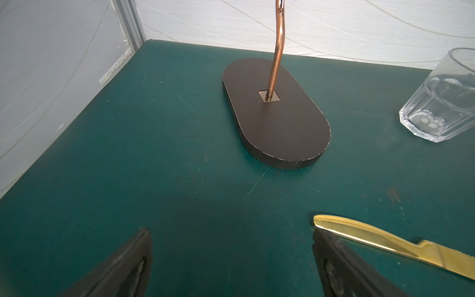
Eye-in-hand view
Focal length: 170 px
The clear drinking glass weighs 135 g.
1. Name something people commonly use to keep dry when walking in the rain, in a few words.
An umbrella or raincoat
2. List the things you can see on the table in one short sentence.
There is a gold knife, a clear glass, and a dark base with a copper-coloured rod on a green table.
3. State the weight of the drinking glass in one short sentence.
The drinking glass weighs 135 g.
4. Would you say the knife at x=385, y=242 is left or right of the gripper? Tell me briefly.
Easy: right.
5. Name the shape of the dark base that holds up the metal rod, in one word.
Oval
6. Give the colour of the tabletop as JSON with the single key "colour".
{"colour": "green"}
